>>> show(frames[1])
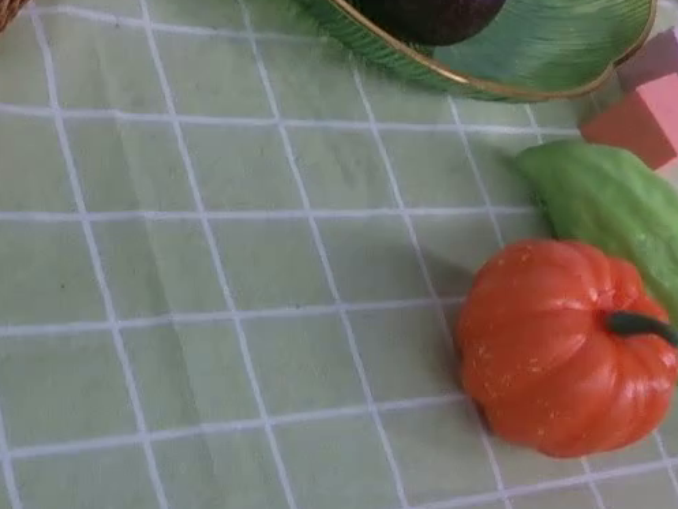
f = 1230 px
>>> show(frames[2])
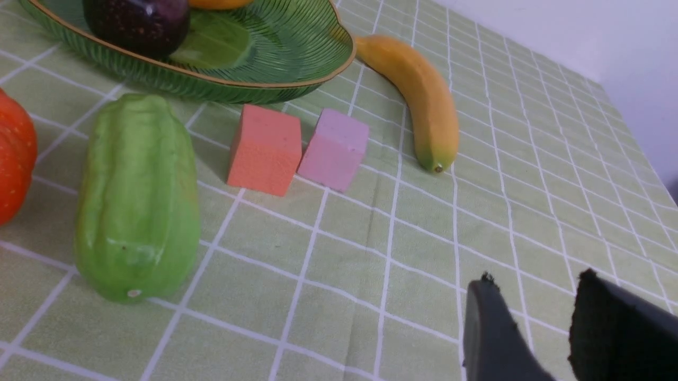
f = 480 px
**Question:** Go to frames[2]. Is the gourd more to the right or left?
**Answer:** left

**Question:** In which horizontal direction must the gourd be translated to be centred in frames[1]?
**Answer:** left

